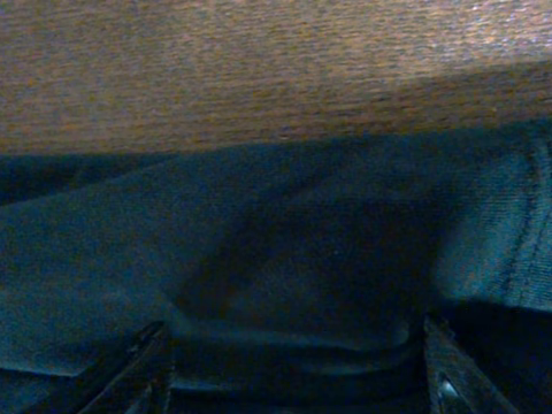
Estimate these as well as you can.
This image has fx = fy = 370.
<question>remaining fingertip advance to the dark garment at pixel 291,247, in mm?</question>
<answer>Approx. 9 millimetres.</answer>
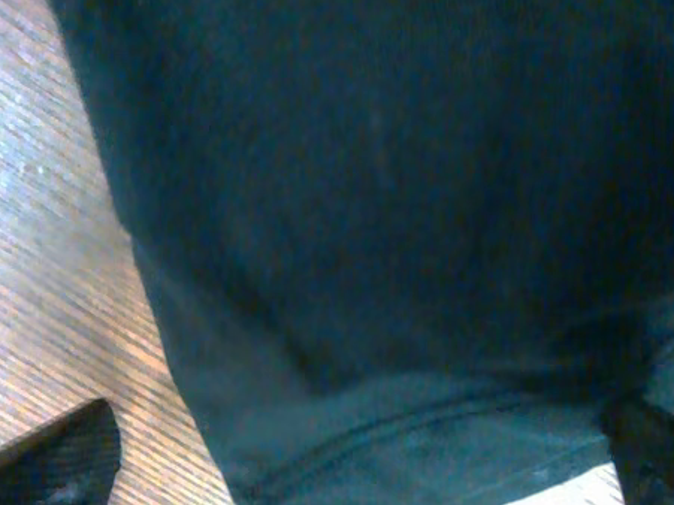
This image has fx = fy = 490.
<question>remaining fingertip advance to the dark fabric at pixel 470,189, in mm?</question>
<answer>Approx. 16 millimetres.</answer>
